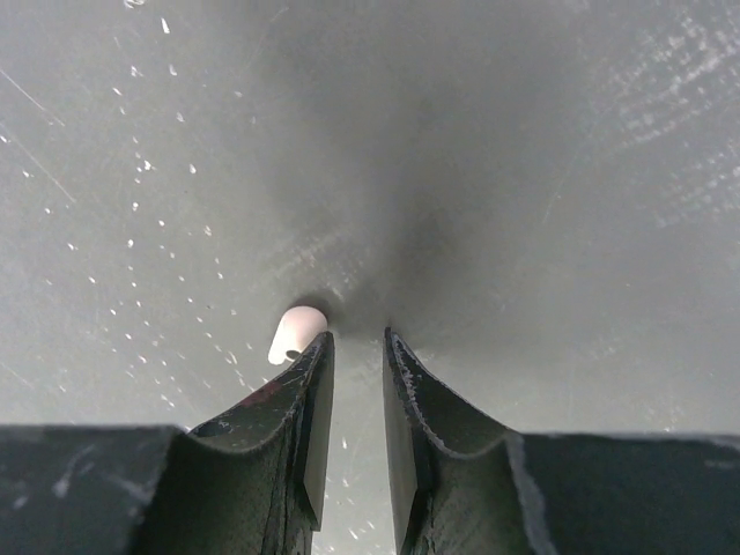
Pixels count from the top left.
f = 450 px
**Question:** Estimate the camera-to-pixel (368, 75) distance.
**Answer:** 11.8 cm from the camera.

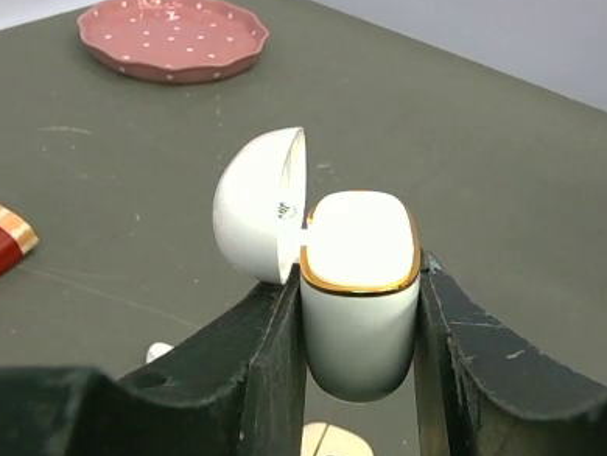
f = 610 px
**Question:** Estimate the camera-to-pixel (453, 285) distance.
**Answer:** 11.9 cm from the camera.

